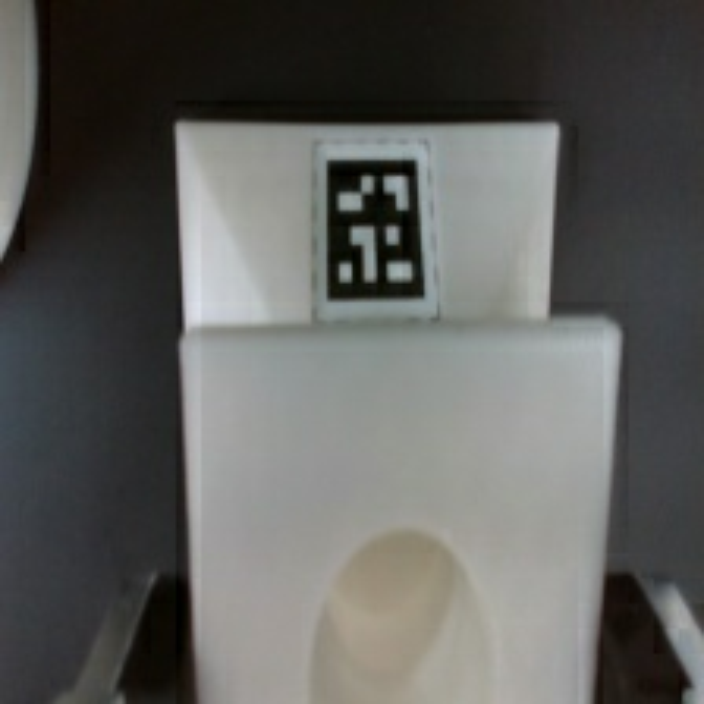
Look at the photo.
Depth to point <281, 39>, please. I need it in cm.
Its depth is about 11.9 cm.
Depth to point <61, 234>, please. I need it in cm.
Its depth is about 12.2 cm.
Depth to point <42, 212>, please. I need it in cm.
Its depth is about 12.1 cm.
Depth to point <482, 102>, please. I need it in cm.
Its depth is about 12.3 cm.
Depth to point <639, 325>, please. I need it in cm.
Its depth is about 13.1 cm.
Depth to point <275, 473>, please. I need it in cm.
Its depth is about 6.7 cm.
